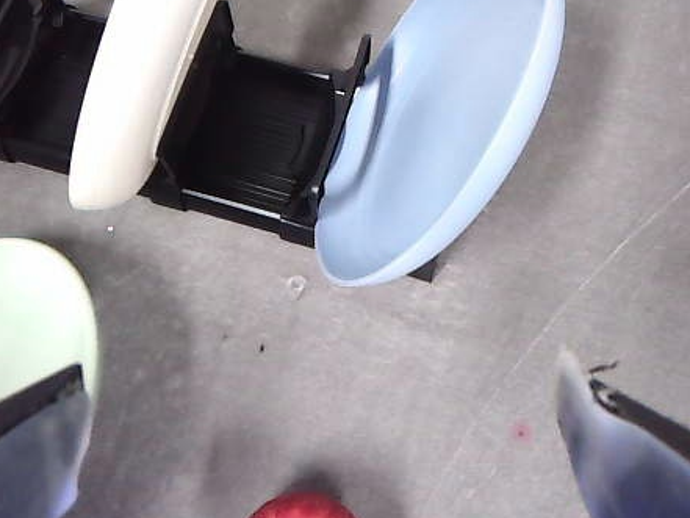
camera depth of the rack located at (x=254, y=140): 0.46 m.
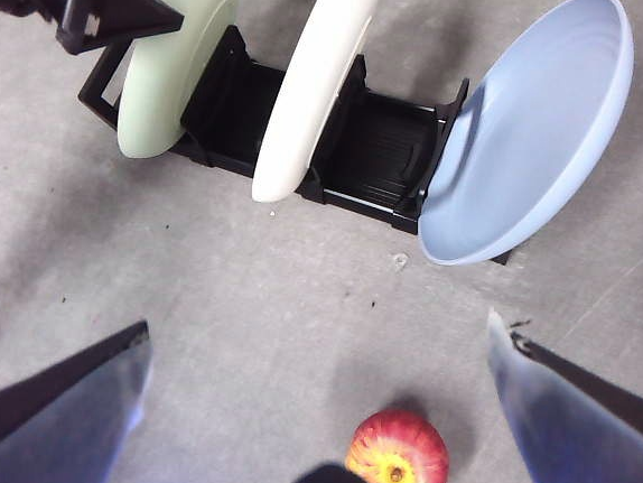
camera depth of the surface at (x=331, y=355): 0.42 m.
